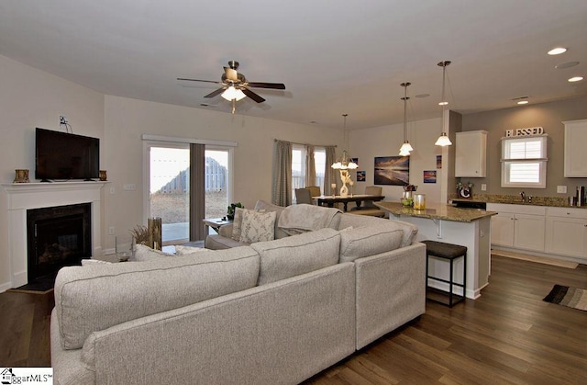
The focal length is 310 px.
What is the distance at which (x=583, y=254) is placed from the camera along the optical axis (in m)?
4.82

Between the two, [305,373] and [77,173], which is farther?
[77,173]

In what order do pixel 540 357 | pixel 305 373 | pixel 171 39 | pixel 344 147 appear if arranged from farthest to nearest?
pixel 344 147 > pixel 171 39 > pixel 540 357 > pixel 305 373

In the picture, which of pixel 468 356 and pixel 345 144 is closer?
pixel 468 356

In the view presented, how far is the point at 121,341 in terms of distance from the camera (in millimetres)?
1309

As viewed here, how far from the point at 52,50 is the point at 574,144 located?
764cm

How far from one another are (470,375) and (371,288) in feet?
2.84

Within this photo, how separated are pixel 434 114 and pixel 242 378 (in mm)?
6748

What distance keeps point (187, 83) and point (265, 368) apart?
4.14m

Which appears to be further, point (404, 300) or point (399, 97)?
point (399, 97)

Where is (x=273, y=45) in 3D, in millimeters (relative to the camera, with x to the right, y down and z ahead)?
(-211, -1572, 3281)

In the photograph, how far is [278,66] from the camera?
3.89 meters

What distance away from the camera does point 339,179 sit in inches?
352

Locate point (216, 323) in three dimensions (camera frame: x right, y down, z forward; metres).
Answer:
(-0.40, 0.68, 1.59)

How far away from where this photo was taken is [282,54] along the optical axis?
352cm

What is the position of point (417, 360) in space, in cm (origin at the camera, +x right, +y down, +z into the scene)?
(95, 128, 233)

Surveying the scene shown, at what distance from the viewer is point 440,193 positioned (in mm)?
7062

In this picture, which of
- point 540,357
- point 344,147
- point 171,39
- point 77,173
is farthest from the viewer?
point 344,147

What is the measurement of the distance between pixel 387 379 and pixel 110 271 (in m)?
1.89

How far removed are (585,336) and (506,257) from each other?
280cm

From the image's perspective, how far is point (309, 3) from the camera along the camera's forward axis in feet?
8.16

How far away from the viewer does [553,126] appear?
5508 mm

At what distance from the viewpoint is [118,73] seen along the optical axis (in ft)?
13.6
